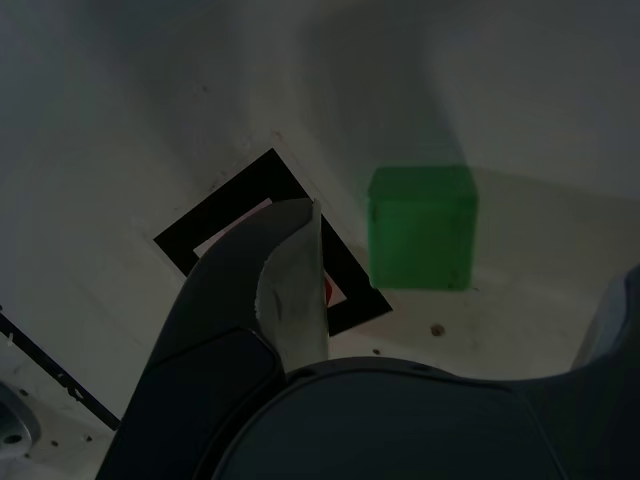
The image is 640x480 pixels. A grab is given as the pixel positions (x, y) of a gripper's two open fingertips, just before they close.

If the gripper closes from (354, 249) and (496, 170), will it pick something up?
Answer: Yes

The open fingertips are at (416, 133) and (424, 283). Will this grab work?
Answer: Yes

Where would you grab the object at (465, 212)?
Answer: [[350, 215], [495, 215]]

